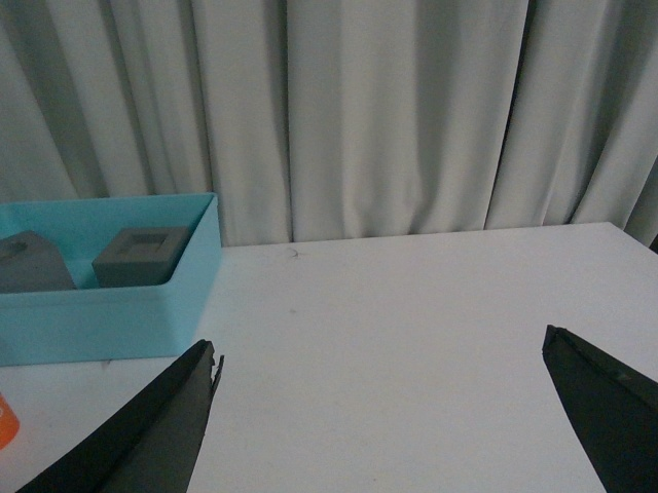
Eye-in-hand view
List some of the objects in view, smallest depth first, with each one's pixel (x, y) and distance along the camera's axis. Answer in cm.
dark gray block: [29, 262]; 49.1 cm
dark gray block: [136, 256]; 49.3 cm
gray curtain: [307, 119]; 54.5 cm

